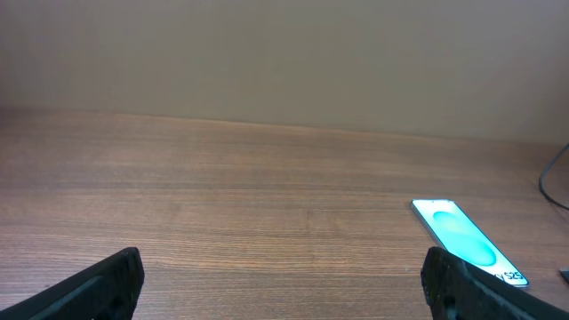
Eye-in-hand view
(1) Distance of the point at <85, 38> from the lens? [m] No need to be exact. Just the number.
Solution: 0.53
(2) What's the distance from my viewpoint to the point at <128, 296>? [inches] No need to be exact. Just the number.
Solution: 3
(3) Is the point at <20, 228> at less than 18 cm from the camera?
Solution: No
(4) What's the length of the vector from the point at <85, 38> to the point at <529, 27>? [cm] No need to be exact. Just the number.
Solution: 85
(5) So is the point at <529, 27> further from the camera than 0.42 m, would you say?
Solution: Yes
